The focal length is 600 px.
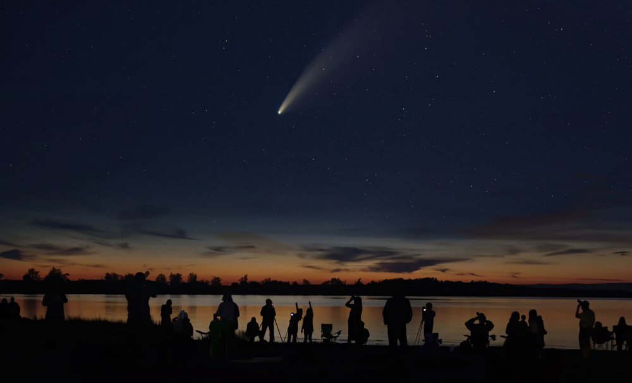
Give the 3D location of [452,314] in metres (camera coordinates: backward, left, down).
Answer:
(-74.00, -16.88, 15.17)

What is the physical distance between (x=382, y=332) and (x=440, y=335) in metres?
4.14

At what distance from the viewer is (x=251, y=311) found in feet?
258

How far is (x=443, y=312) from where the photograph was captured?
79312mm

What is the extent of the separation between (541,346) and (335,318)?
46.3 metres

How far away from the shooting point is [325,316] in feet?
222

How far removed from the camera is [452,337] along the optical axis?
3897 centimetres

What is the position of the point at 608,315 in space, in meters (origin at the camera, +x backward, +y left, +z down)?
(-75.81, -36.94, 15.70)

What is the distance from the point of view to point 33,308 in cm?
7569

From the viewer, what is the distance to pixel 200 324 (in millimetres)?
47594

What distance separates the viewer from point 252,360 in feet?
49.9

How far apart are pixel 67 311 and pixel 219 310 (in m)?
55.2

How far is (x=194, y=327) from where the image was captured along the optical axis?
44.0 metres

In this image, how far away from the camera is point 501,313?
7794 centimetres

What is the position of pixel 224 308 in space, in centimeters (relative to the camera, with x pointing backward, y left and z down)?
(-1662, 255, 325)
